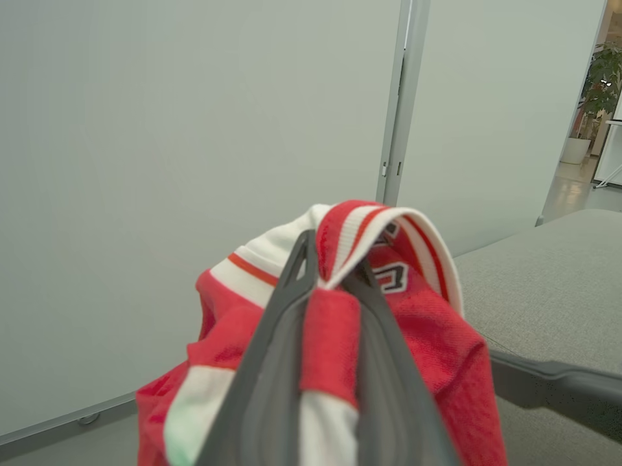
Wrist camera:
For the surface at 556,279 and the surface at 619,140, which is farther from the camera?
the surface at 619,140
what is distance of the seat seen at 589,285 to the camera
520 millimetres
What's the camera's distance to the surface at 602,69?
3357 millimetres
